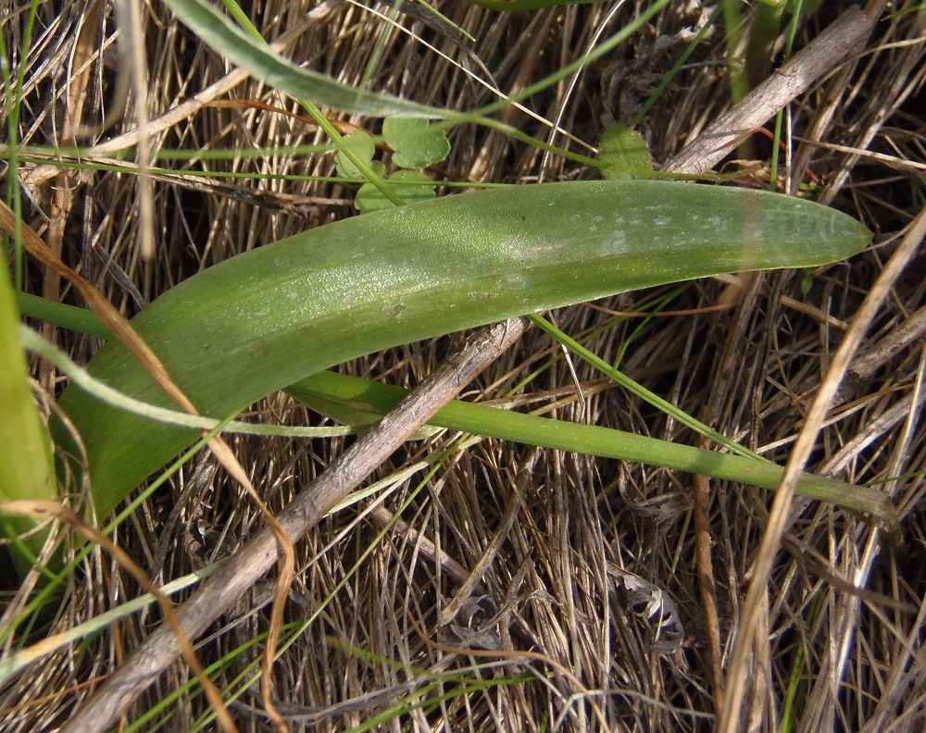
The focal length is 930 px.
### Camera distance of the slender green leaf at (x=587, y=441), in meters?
0.119 m.

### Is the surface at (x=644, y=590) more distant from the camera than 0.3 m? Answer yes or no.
No.

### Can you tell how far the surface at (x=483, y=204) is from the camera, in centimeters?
11.4 cm.

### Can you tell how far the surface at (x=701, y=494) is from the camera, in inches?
5.1 in.

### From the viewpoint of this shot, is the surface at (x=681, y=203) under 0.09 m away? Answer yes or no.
No.

